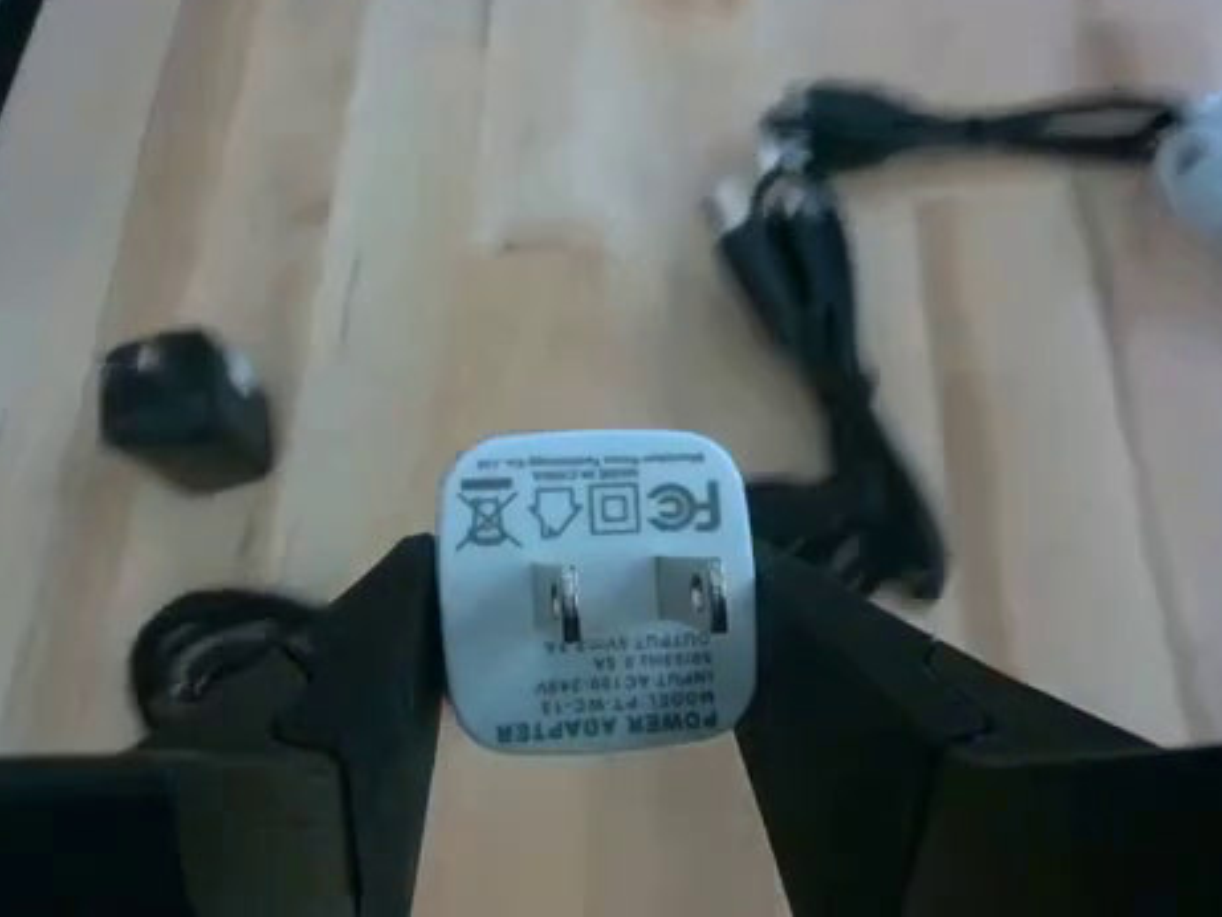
Does the white power adapter at <587, 592> have a width above 0.015 m? yes
Against the small black cube at <189, 404>, is the white power adapter at <587, 592> farther from or nearer to the camera? Reply farther or closer. closer
Picture-wise, does getting the small black cube at <189, 404> to the white power adapter at <587, 592> require moving it down or up? down
To get to the small black cube at <189, 404> in this view, which way must the white power adapter at <587, 592> slide, left or right? left
Is the 0.03 m finger gap too small to fit the small black cube at <189, 404>? yes
